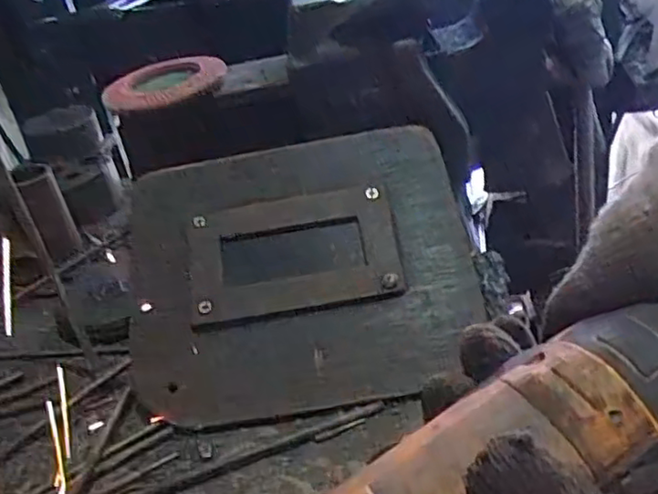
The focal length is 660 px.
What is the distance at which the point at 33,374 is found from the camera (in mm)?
452

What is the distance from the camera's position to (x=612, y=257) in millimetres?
229

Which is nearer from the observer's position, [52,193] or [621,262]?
[621,262]

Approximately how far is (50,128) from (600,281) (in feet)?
1.872

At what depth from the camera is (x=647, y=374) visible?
207mm

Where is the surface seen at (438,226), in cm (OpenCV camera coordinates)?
(7.1, -1.3, 42.8)

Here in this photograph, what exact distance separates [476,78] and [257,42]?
0.776m

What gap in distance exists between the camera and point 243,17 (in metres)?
1.119

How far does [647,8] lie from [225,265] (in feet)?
3.272

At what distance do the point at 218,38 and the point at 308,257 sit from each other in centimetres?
86.3

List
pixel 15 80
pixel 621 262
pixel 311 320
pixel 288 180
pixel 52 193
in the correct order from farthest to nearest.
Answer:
1. pixel 15 80
2. pixel 52 193
3. pixel 288 180
4. pixel 311 320
5. pixel 621 262

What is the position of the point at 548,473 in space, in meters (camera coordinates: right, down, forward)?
(0.061, 0.063, 0.181)

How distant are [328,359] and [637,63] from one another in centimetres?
95.0

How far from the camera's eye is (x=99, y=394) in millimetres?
424

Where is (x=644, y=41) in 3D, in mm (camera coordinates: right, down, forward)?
(532, -346, 1098)

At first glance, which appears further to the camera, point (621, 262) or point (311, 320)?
point (311, 320)

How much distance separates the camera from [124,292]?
49.1 cm

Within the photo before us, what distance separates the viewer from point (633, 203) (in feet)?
0.751

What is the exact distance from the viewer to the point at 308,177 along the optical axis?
44.3 cm

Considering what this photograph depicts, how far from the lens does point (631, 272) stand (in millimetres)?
224

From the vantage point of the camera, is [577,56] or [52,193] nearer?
[577,56]

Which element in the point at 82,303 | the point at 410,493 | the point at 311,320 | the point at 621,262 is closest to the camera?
the point at 410,493
